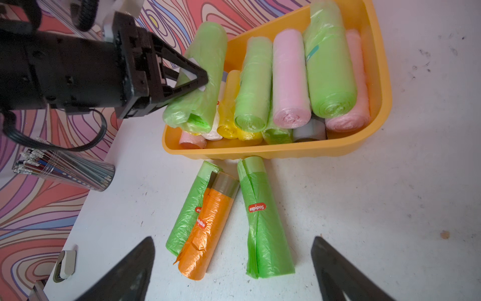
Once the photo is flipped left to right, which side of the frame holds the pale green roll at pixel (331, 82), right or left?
left
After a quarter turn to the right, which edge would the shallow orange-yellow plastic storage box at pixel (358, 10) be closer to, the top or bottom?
bottom
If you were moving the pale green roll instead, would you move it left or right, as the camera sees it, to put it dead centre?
left
